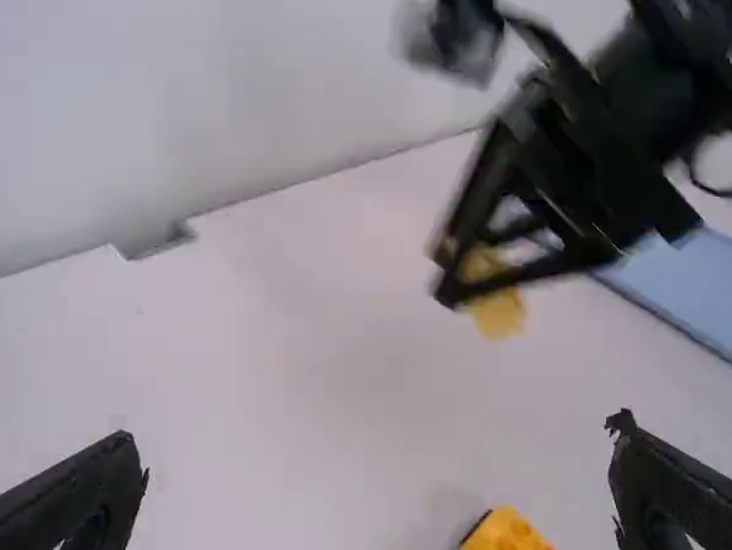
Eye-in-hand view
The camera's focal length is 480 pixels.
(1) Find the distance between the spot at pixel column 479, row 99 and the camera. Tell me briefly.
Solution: Looks like 76.6 cm.
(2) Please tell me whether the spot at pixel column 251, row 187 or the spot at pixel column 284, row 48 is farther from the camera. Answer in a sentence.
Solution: The more distant is the spot at pixel column 251, row 187.
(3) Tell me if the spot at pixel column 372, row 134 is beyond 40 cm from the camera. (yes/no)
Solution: yes
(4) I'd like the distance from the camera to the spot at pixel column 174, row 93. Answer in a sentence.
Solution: I'd estimate 40.3 cm.
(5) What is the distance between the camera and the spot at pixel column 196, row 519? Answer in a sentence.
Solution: I'd say 26.4 cm.
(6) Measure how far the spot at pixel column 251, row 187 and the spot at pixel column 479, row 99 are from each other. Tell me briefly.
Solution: Straight line: 43.0 cm.
